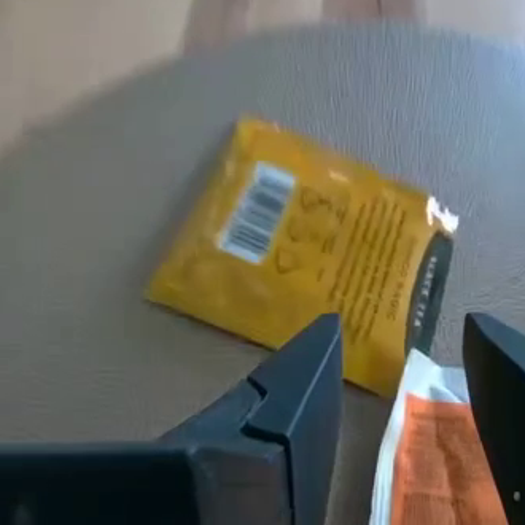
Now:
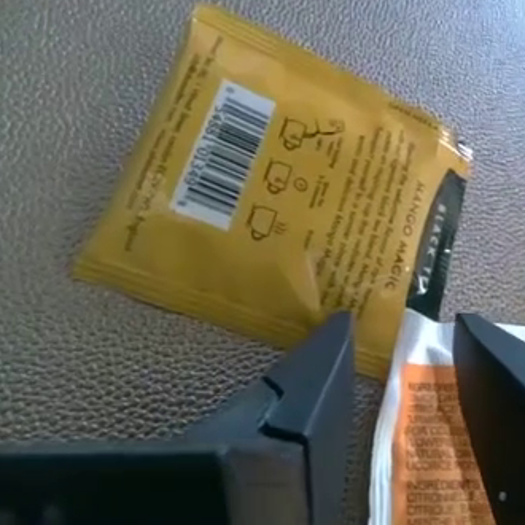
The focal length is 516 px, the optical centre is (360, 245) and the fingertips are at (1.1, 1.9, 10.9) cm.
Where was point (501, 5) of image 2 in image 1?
[498, 87]
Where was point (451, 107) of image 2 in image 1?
[443, 181]
